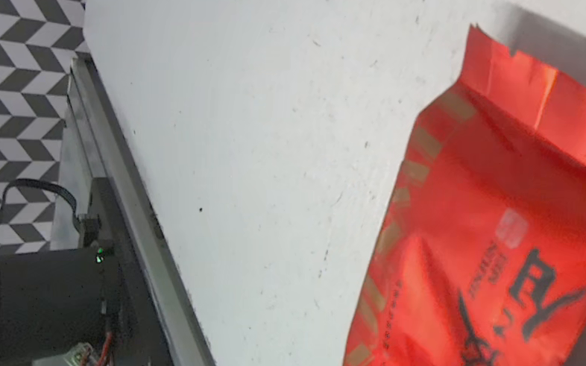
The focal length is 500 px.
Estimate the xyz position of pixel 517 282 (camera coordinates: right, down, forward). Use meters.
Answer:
(0.035, 0.015, 0.074)

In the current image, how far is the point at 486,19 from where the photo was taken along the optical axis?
106 mm

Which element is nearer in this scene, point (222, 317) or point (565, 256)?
point (565, 256)

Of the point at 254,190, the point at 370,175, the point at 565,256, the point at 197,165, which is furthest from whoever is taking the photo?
the point at 197,165

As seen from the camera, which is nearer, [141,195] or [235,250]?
[235,250]

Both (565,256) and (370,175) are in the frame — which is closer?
(565,256)

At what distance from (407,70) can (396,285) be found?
0.059m

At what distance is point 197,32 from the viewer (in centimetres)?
27.3

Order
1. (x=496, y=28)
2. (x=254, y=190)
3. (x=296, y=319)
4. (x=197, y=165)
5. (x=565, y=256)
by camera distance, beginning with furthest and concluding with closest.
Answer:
(x=197, y=165) → (x=254, y=190) → (x=296, y=319) → (x=496, y=28) → (x=565, y=256)

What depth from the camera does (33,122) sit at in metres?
0.635

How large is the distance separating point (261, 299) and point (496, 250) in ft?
0.470

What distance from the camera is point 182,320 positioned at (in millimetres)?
286

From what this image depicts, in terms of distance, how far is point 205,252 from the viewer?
0.262 m

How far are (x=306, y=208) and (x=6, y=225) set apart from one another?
603 millimetres

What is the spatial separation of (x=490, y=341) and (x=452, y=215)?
2.0 centimetres

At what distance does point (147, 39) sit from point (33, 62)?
12.07 inches

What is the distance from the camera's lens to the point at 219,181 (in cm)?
24.8

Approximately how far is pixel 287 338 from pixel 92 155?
387mm

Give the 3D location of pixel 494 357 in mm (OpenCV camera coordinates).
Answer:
(33, 27, 79)

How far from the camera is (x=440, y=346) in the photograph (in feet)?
0.287

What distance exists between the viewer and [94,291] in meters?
0.359

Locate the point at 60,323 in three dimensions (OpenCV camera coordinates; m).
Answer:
(-0.128, 0.074, 0.353)

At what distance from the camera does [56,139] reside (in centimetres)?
65.7
